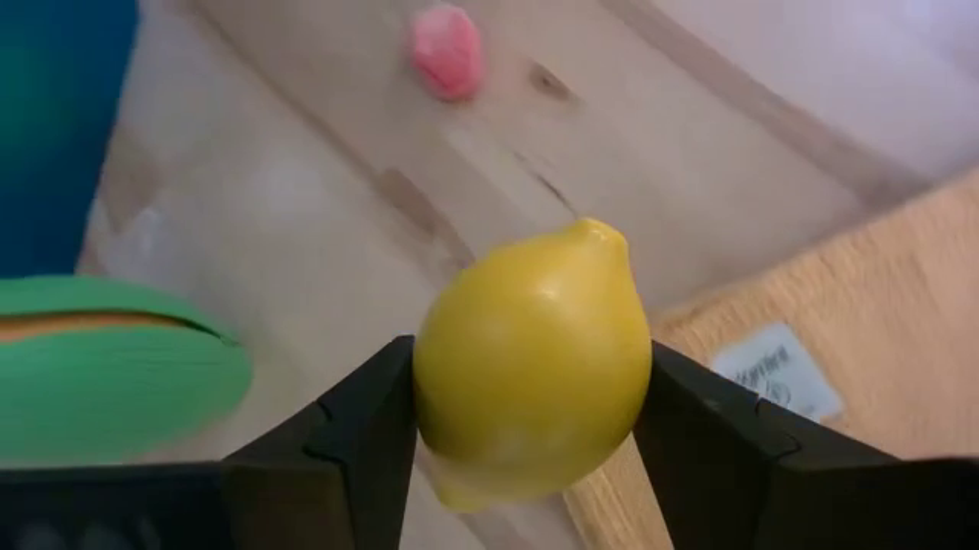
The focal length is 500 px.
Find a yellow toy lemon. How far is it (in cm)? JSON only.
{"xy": [536, 349], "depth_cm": 8.1}
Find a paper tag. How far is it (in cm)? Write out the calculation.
Location: (767, 364)
Endpoints: (739, 342), (836, 392)
Apparent size = √((836 − 739)² + (392 − 342)²) = 109 px
Physical size ≈ 3.0 cm
Distance from the camera = focal length × physical size / apparent size = 500 × 3.0 / 109 = 13.8 cm
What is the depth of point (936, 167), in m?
0.155
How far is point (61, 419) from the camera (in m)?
0.118
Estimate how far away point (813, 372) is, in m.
0.143
